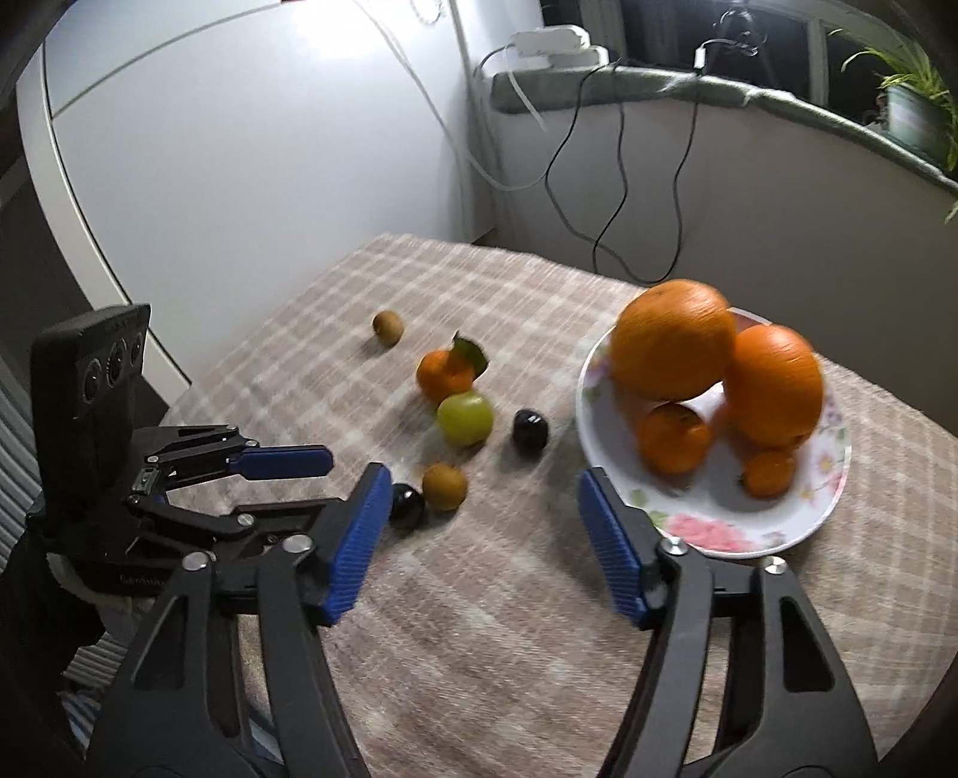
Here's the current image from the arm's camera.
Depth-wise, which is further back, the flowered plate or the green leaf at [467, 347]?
green leaf
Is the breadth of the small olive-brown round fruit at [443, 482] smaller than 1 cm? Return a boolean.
False
